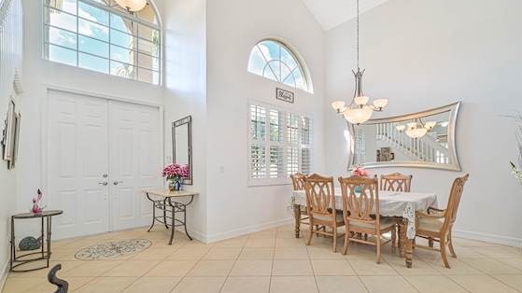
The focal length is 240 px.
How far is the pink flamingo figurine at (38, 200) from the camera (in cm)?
279.5
